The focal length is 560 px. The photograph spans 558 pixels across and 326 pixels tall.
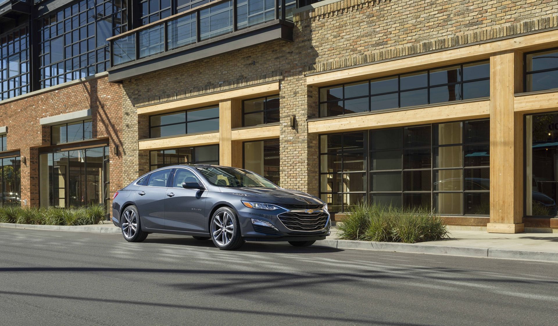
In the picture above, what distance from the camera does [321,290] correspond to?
6.27m

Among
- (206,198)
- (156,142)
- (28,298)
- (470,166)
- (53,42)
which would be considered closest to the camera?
(28,298)

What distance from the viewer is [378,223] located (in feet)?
37.8

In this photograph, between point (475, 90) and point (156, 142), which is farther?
point (156, 142)

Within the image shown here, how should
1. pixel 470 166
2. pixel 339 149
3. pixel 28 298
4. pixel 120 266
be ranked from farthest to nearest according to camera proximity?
pixel 339 149
pixel 470 166
pixel 120 266
pixel 28 298

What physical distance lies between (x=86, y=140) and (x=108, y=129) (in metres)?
2.00

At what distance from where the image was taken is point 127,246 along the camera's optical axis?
1122cm

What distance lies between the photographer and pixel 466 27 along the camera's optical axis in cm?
1405

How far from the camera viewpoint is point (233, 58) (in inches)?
752

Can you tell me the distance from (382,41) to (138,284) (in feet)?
36.5

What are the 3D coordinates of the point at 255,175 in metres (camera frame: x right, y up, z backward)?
(-0.51, -0.28, -12.06)

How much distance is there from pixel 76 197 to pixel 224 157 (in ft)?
35.1

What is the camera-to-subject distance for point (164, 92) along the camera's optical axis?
21547 millimetres

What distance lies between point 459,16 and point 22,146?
77.7 ft

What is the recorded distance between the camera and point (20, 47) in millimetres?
30766

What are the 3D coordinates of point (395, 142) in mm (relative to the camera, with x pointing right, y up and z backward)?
(3303, 587, -15703)

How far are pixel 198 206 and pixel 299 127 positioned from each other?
7.24 meters

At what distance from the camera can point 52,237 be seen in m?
14.1

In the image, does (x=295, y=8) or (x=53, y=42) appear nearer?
(x=295, y=8)

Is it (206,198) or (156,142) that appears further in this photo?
(156,142)

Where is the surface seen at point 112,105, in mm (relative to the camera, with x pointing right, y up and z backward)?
(-7115, 2442, -23781)

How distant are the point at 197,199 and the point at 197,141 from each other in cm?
990

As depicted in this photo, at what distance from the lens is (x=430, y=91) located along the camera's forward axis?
15031mm
